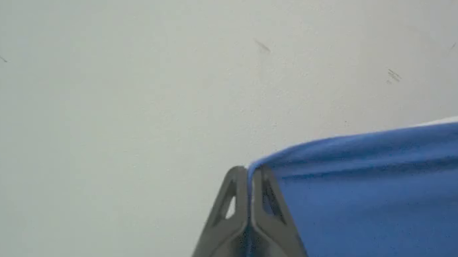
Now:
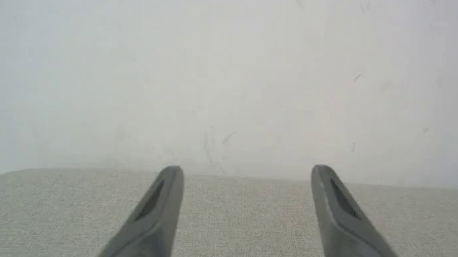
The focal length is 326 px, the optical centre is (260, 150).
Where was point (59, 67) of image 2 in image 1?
out of view
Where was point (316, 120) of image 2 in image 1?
out of view
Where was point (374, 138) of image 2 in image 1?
out of view
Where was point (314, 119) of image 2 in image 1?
out of view
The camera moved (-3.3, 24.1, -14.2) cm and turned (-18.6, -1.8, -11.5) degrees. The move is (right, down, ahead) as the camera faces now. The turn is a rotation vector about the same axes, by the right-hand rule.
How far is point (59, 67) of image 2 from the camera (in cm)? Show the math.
In image 1: out of view, so can't triangulate
Depth by eye ≈ 49.4 cm
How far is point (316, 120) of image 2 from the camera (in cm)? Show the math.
In image 1: out of view, so can't triangulate
Depth by eye ≈ 56.5 cm
